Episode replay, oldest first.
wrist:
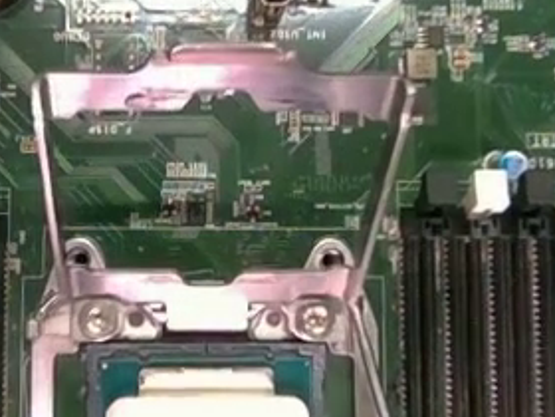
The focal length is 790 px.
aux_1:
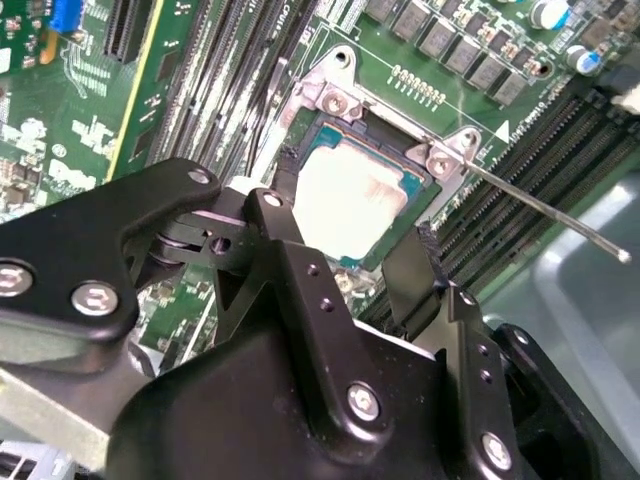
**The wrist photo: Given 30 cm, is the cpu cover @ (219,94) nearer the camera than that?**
Yes

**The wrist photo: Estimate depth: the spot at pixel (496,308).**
~18.0 cm

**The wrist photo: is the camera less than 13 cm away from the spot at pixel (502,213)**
No

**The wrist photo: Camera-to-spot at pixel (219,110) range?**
~17.7 cm

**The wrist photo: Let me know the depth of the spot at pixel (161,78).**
~17.4 cm

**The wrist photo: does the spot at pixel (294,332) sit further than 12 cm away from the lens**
Yes

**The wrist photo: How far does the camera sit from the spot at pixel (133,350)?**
~16.7 cm

